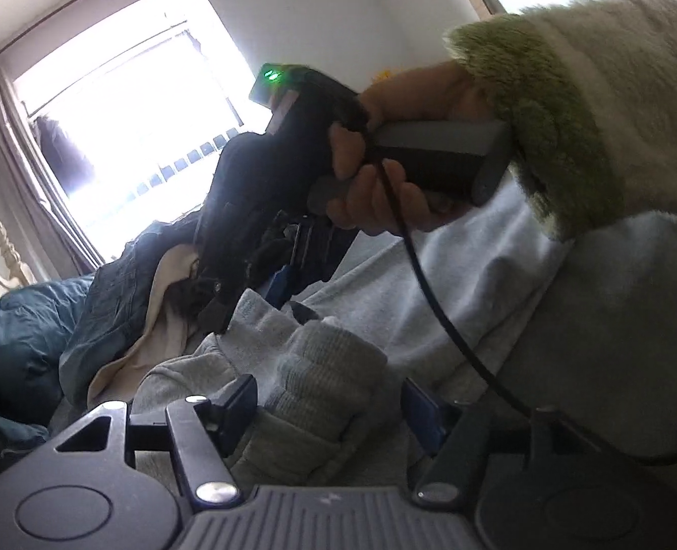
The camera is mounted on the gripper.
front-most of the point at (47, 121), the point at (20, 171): The point at (20, 171).
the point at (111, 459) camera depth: 0.06 m.
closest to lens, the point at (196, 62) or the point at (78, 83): The point at (78, 83).
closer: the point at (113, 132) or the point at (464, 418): The point at (464, 418).
